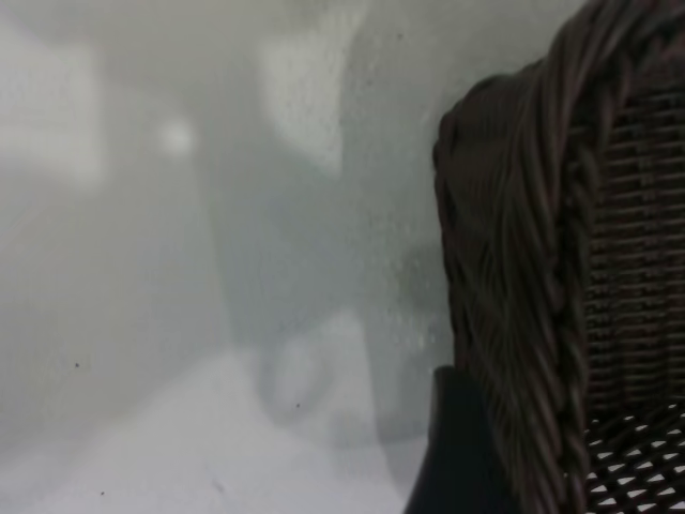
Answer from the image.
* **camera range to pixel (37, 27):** 19 centimeters
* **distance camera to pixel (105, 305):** 21 centimeters
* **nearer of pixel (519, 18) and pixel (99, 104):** pixel (99, 104)
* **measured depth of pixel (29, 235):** 20 centimeters
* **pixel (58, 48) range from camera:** 19 centimeters
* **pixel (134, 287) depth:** 21 centimeters
